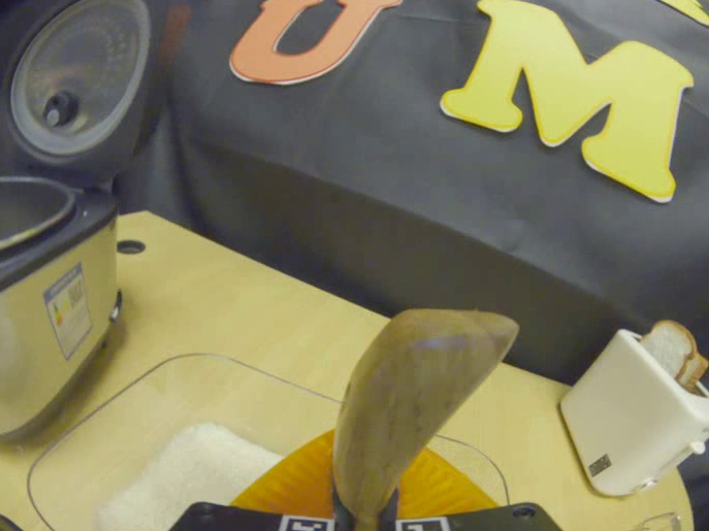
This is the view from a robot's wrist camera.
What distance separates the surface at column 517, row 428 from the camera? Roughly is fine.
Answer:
315 mm.
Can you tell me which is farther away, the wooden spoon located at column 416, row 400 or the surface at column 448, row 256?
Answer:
The surface at column 448, row 256.
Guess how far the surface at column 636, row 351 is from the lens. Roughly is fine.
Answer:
282 mm.
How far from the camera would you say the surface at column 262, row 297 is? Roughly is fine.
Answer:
473 mm.
